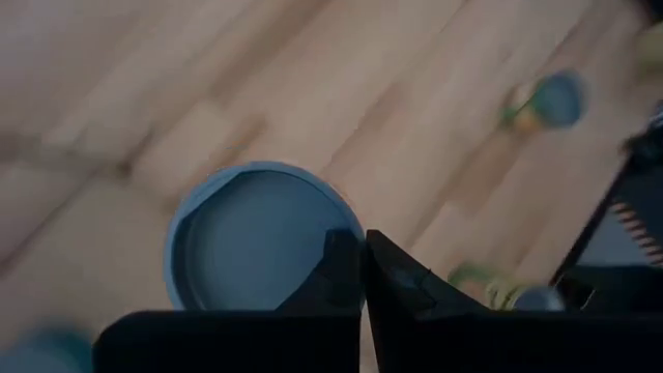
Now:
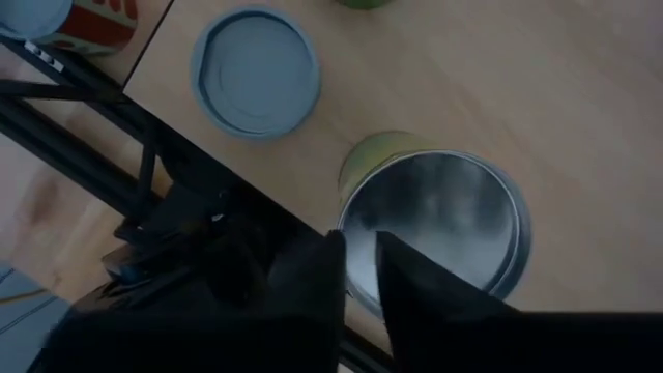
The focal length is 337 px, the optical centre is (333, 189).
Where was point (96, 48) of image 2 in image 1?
out of view
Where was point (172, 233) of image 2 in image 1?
on the gripper
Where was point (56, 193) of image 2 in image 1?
out of view
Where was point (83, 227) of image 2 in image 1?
out of view
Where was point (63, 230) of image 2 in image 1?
out of view
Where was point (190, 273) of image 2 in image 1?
on the gripper
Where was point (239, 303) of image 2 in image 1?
on the gripper
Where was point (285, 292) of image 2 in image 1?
on the gripper
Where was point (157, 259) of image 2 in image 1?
on the gripper
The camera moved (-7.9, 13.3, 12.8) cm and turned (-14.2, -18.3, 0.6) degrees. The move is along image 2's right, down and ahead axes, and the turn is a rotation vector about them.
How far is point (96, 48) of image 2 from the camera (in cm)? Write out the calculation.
In image 1: out of view, so can't triangulate
Estimated depth ~ 22.6 cm
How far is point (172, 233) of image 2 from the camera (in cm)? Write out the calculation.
In image 1: it moves with the camera, so can't triangulate
Estimated depth ~ 16.6 cm
